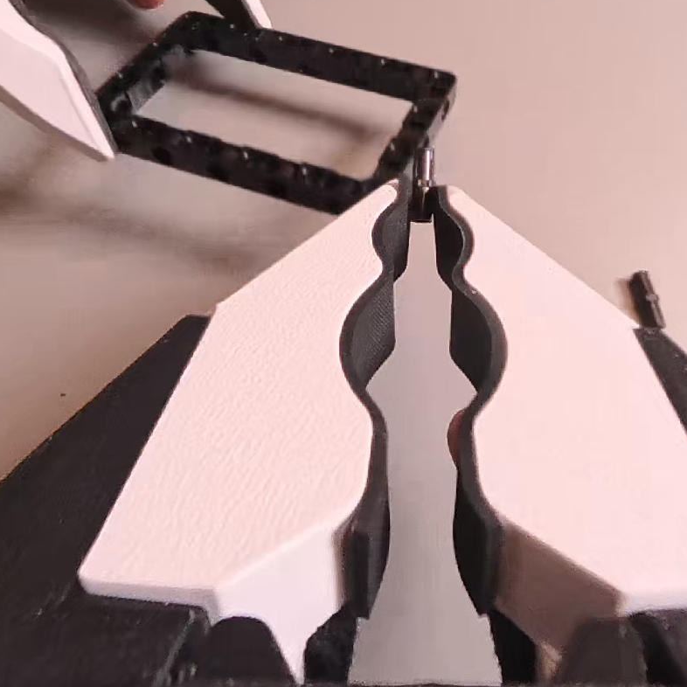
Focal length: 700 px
Prompt: Let me check the distance from the spot at 83,289 to the spot at 149,336. Report lengths in centimetres.
Response: 2.7 centimetres

Prompt: Which of the spot at 83,289 and the spot at 493,329 is at the front, depth-wise?
Response: the spot at 493,329

Prompt: Find the depth of the spot at 149,336. Report lengths in centimetres.
Response: 20.8 centimetres

Prompt: Between the spot at 342,385 and the spot at 244,3, which is further from where the shot was taken?
Response: the spot at 244,3

Prompt: Let me know the depth of the spot at 234,52. Report lengths in centimetres.
Response: 20.6 centimetres

Prompt: What's the distance to the spot at 647,407 from the camera position (centimetres)?
Response: 8.0 centimetres

